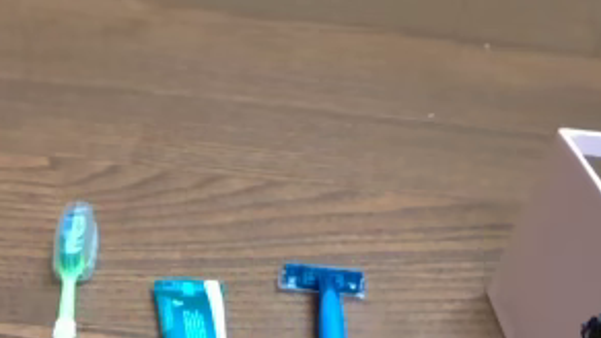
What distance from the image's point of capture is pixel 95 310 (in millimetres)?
306

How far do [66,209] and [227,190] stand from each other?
0.091 meters

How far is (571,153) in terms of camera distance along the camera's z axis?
296 mm

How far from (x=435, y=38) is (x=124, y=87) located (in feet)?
1.013

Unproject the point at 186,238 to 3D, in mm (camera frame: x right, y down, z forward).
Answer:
(-60, 36, 354)

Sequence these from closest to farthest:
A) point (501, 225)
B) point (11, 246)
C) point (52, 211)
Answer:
1. point (11, 246)
2. point (52, 211)
3. point (501, 225)

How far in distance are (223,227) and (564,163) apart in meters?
0.174

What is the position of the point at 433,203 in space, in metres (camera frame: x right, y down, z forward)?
(0.080, 0.020, 0.420)

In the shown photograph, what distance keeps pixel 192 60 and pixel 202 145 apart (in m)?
0.113

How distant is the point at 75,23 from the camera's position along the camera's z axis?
53.0 centimetres

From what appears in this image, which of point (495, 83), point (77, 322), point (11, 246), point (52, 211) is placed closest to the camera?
point (77, 322)

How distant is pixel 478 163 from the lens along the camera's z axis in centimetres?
46.5

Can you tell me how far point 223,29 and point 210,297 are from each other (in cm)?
31.0

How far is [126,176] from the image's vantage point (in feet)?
1.265

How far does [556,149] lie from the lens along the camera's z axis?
1.005 ft

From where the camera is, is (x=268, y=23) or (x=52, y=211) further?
(x=268, y=23)

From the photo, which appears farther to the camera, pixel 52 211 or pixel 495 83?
pixel 495 83

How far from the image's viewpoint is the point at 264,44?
21.94 inches

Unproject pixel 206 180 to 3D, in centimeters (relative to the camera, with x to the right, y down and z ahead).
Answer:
(-5.6, 0.6, 39.6)

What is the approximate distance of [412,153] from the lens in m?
0.462

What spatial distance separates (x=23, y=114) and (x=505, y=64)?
41.3cm

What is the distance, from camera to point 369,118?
1.601 ft

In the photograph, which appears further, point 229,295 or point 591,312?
point 229,295
